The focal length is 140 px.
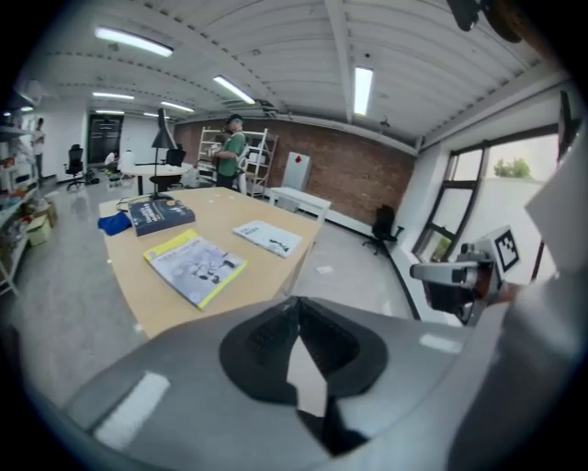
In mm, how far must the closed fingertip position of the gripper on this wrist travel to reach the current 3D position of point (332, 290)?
1527

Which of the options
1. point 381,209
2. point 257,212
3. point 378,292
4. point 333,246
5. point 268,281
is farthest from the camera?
point 381,209

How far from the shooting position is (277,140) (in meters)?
3.60

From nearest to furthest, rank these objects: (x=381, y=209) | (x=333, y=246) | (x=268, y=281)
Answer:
(x=268, y=281) < (x=333, y=246) < (x=381, y=209)

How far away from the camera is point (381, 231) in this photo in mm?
2924

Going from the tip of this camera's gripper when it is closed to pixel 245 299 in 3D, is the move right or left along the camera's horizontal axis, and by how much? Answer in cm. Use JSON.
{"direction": "left", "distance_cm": 12.5}

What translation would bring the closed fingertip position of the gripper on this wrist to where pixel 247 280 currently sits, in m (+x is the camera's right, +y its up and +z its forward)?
(-0.137, -0.082, 0.246)

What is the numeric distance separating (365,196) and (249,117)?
14.217 ft

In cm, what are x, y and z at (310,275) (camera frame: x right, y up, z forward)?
(18.7, -52.8, 157.4)

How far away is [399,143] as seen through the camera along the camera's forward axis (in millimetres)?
2385

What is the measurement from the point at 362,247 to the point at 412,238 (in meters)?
1.07

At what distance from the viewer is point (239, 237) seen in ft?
1.75

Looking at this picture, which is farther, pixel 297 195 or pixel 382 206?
pixel 382 206

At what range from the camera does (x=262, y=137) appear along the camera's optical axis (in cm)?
350.6

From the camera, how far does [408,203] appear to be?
268.5 cm

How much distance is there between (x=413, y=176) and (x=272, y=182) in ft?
12.72

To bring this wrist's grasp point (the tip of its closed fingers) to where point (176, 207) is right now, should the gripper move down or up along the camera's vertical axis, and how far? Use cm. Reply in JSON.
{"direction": "up", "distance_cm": 15.6}

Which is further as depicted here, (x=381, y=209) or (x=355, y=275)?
(x=381, y=209)

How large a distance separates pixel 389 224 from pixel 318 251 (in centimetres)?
208.6

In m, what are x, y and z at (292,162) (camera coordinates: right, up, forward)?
(-0.058, 1.636, 3.142)

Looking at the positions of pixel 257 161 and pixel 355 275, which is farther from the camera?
pixel 257 161

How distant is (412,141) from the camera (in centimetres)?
248.6

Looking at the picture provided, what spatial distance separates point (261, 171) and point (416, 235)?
4.36 metres

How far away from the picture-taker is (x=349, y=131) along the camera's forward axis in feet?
9.28

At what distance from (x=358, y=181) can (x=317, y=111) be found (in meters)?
2.18

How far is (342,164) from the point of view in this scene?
3326 mm

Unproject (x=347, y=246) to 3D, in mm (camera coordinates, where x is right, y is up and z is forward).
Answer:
(1047, -311, 2652)
